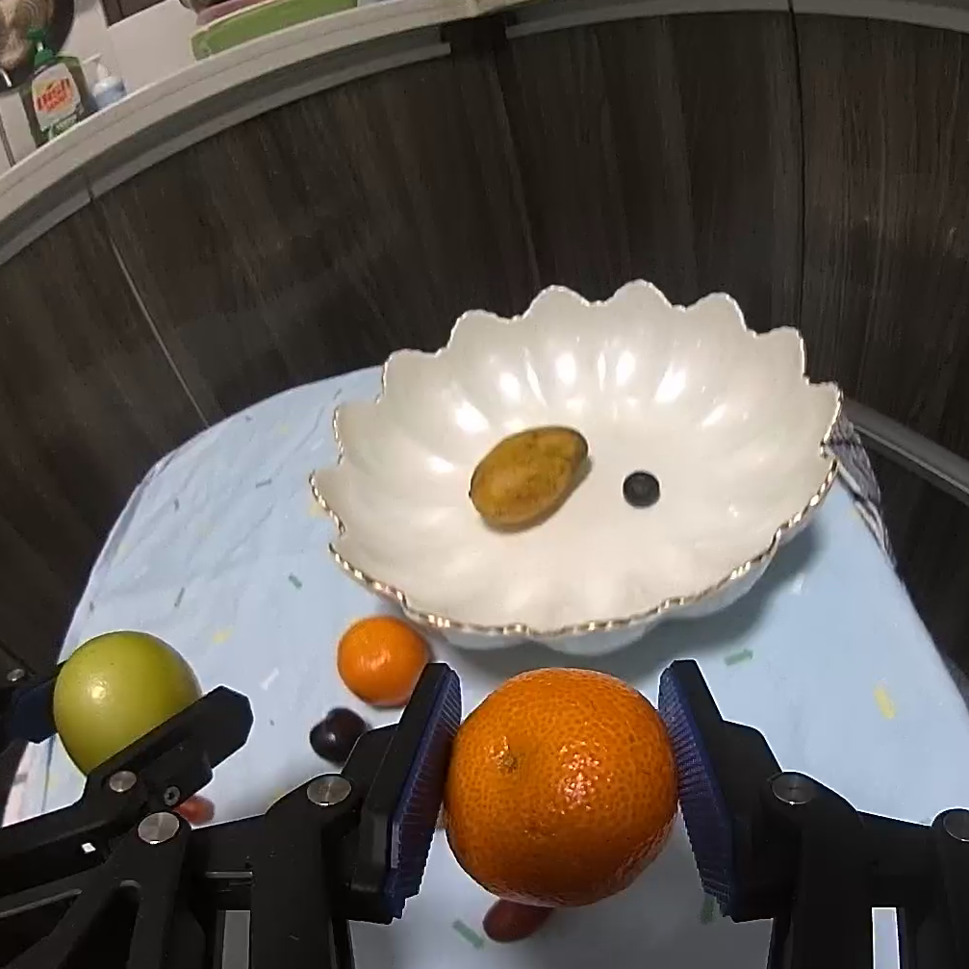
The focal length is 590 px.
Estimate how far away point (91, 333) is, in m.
0.419
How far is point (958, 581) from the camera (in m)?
0.432
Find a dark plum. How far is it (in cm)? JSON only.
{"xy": [336, 735], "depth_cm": 24.6}
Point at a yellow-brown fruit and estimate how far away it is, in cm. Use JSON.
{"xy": [528, 474], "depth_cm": 31.5}
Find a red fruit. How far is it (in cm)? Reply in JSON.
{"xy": [513, 920], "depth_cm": 18.5}
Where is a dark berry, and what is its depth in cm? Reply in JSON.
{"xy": [640, 488], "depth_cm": 32.7}
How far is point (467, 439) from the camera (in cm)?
39.6
